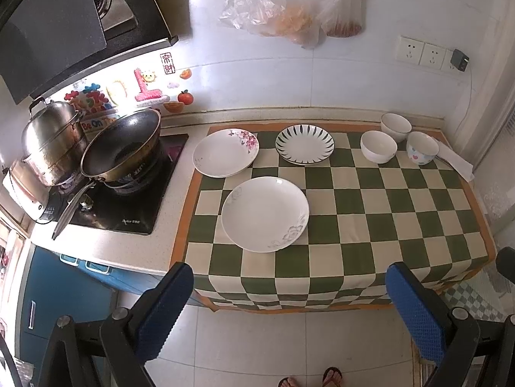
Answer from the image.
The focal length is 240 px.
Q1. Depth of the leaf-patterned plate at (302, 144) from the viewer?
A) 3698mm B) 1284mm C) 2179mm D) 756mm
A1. D)

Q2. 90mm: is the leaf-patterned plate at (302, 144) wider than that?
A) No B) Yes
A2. B)

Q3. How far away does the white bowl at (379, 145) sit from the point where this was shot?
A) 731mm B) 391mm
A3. A)

